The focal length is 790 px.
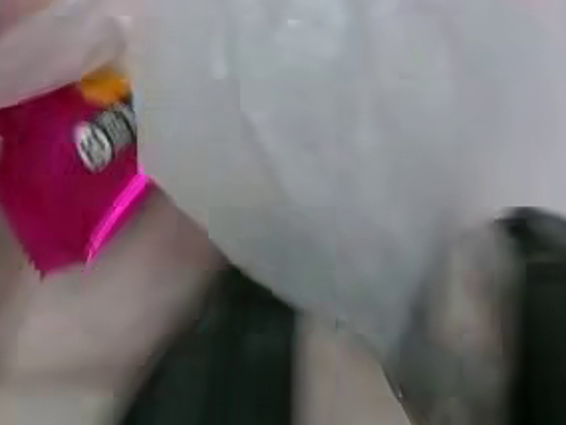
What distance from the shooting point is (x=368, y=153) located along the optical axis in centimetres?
7.9

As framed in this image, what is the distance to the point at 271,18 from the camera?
0.270 ft

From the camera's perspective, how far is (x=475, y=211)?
82 millimetres

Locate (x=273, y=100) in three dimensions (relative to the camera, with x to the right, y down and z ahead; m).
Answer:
(-0.001, -0.011, 0.078)

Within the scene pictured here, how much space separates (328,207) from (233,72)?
0.055 feet

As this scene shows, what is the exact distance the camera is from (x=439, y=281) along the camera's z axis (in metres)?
0.076

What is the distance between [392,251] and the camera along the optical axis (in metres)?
0.076

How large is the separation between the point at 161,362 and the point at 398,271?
0.024m

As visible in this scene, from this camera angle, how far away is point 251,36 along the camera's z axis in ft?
0.264

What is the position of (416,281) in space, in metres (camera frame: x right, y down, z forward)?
(0.013, 0.007, 0.076)

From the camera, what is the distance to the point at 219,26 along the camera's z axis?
0.264ft

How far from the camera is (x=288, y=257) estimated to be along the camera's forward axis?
7.5 cm

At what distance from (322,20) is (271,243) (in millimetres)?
26

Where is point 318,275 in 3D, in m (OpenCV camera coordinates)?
(0.003, 0.006, 0.074)

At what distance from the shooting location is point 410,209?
3.09 inches
